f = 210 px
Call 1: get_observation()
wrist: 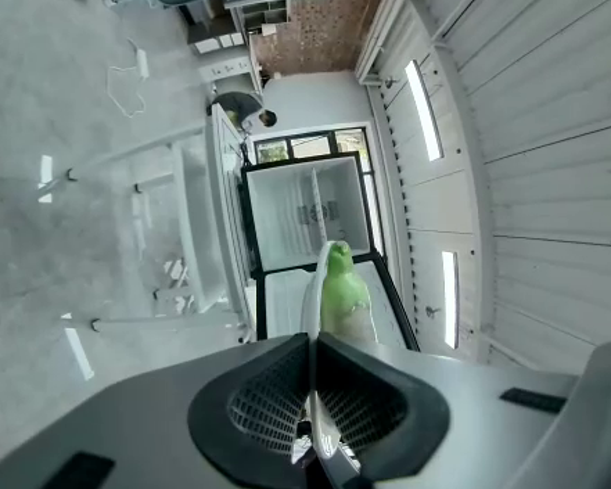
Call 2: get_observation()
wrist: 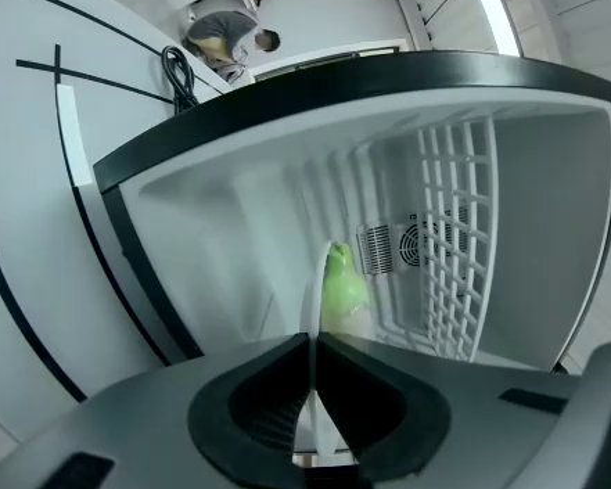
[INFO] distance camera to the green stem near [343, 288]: 12.9 cm
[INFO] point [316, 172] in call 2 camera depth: 30.4 cm
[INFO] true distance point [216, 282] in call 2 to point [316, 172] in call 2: 21.2 cm
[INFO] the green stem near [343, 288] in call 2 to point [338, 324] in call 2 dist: 2.2 cm
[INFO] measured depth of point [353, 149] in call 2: 28.5 cm
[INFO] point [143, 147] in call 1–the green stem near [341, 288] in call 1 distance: 92.2 cm
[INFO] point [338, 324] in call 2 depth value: 12.4 cm
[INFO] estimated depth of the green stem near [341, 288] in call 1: 12.1 cm
